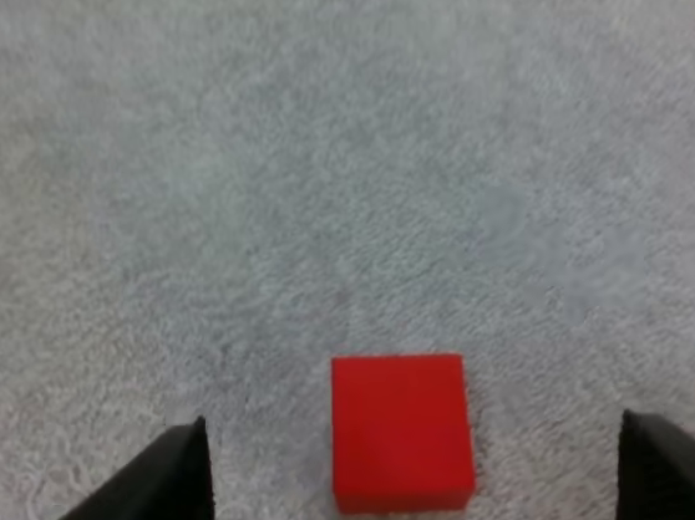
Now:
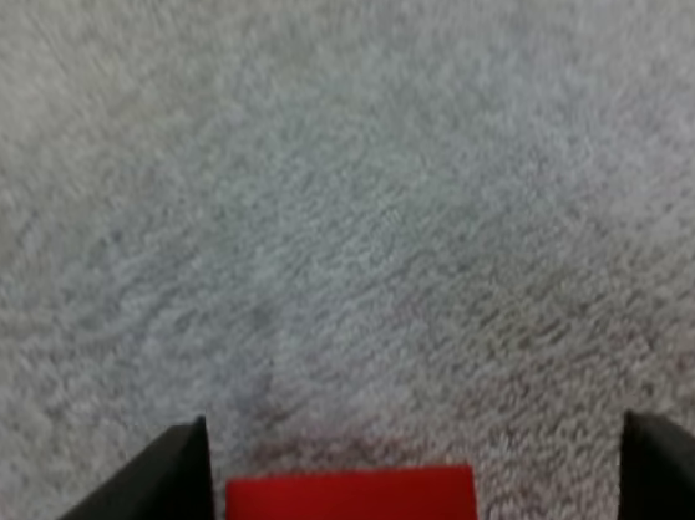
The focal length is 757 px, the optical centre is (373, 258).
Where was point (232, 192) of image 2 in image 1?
[323, 222]
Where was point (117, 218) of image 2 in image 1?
[256, 238]
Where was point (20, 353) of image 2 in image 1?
[201, 315]
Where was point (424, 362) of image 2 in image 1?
[441, 324]
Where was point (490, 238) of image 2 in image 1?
[483, 251]
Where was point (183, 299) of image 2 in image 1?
[296, 286]
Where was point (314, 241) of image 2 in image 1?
[374, 253]
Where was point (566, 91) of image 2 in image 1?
[533, 161]
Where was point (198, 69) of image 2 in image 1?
[302, 150]
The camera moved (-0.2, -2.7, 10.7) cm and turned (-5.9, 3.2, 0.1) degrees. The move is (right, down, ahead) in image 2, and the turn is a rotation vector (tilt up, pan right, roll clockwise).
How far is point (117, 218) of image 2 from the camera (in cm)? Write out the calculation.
Match in image 1: (256, 238)
Lens distortion: small
With the camera's turn undone = (256, 238) rotated by (5.9, -3.2, -0.1) degrees = (211, 159)
Shift in x = 211 − 117 = 94 px
Pixels from centre = 211 − 373 = -162 px
Depth = (focal length × move right − pixels from centre × move ahead) / shift = (757 × (-0.2) − (-162) × 10.7) / 94 = (-151.4 − (-1733.4)) / 94 = 1582 / 94 = 16.8 cm
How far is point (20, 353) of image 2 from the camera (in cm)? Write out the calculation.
Match in image 1: (201, 315)
Lens distortion: small
With the camera's turn undone = (201, 315) rotated by (5.9, -3.2, -0.1) degrees = (156, 238)
Shift in x = 156 − 20 = 136 px
Pixels from centre = 156 − 373 = -217 px
Depth = (focal length × move right − pixels from centre × move ahead) / shift = (757 × (-0.2) − (-217) × 10.7) / 136 = (-151.4 − (-2321.9)) / 136 = 2170.5 / 136 = 16.0 cm
